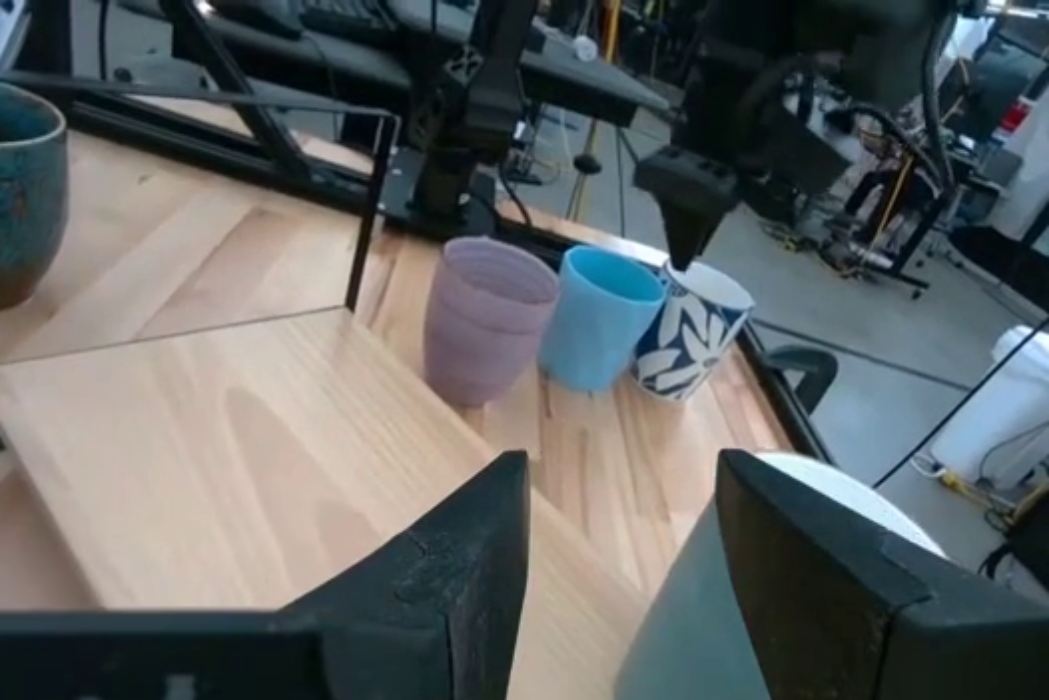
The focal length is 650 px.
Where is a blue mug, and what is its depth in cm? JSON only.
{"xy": [603, 332], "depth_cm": 51.6}
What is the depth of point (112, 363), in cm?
33.1
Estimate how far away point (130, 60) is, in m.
0.763
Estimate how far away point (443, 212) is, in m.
0.681
